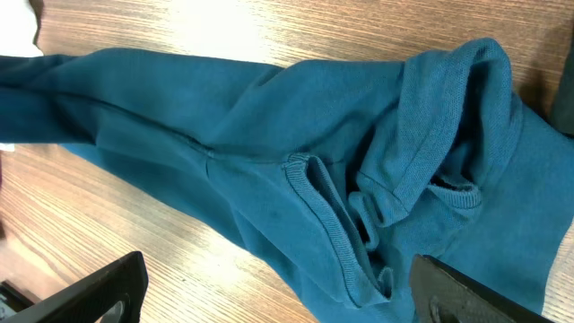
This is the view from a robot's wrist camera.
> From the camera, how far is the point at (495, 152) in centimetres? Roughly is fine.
Roughly 18 cm
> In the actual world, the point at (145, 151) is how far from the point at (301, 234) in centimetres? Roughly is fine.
Roughly 19 cm
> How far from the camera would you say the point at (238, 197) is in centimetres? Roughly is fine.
Roughly 25 cm
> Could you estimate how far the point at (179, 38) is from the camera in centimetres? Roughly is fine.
Roughly 29 cm
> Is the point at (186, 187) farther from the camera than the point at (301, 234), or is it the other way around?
The point at (186, 187)
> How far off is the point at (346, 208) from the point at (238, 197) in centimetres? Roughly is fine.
Roughly 10 cm
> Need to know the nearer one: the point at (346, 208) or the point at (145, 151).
The point at (346, 208)
